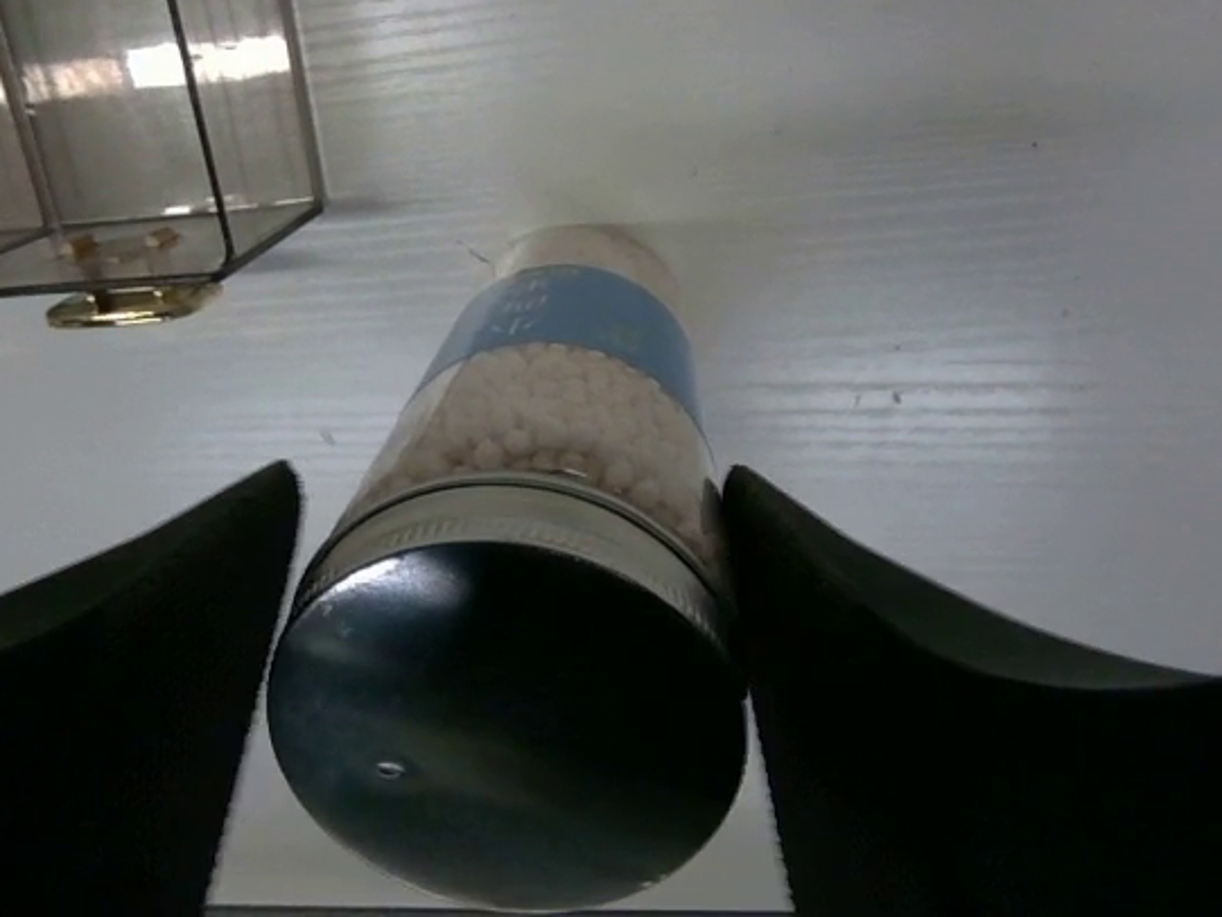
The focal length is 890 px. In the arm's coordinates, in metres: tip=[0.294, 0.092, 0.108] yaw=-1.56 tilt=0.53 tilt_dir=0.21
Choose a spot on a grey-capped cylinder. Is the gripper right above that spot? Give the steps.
Grey-capped cylinder: at (556, 398)
Where the gripper would land: (507, 482)
Offset right in the picture ≈ 0.010 m
Offset up in the picture ≈ 0.023 m
Picture right, in the arm's axes = (cos(yaw), sin(yaw)) = (cos(-1.56), sin(-1.56)) = (0.011, -1.000)
Picture up, in the arm's axes = (-sin(yaw), cos(yaw)) = (1.000, 0.011)
Move = offset right × picture right + offset up × picture up = 0.010 × (0.011, -1.000) + 0.023 × (1.000, 0.011) = (0.023, -0.010) m
New position = tip + move = (0.294, 0.092) + (0.023, -0.010) = (0.317, 0.082) m
Length of the move = √(0.023² + (-0.010)²) = 0.025 m
Lined up (within 0.02 m)? 0.025 ≥ 0.02, so no
